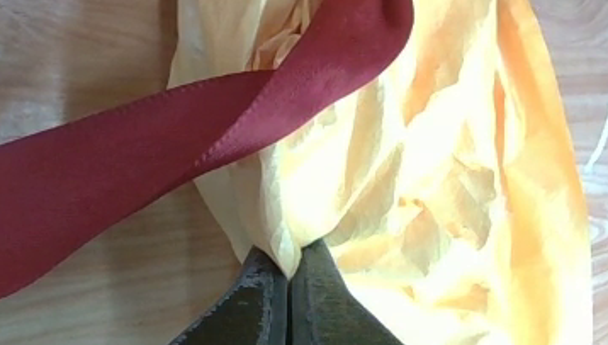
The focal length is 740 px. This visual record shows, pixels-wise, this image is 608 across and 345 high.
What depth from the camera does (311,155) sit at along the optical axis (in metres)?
0.12

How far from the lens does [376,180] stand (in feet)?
0.43

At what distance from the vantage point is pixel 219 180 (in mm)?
128

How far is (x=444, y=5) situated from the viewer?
140mm

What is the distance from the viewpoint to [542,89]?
0.566 feet

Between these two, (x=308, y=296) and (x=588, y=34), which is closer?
(x=308, y=296)

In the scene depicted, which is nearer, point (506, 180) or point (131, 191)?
point (131, 191)

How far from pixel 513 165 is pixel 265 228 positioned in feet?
0.25

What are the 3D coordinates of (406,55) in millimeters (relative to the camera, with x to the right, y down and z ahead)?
(19, -21, 133)

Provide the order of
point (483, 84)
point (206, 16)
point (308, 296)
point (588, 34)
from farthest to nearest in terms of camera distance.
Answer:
point (588, 34), point (483, 84), point (206, 16), point (308, 296)

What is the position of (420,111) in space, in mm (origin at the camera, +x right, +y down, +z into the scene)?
(22, -11, 138)

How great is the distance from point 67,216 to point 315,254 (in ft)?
0.13

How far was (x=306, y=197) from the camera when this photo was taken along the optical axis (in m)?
0.12

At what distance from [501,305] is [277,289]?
8.0cm

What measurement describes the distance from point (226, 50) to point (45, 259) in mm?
45

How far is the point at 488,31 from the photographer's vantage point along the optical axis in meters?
0.15

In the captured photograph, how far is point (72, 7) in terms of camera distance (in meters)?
0.13

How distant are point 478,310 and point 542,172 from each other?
3.7cm

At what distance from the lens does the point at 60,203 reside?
111mm

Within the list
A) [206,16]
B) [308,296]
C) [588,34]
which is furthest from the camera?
[588,34]

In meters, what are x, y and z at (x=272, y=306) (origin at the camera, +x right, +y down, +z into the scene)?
(-0.004, 0.019, 0.102)

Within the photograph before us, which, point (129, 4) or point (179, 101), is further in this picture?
point (129, 4)

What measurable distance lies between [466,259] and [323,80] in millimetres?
65
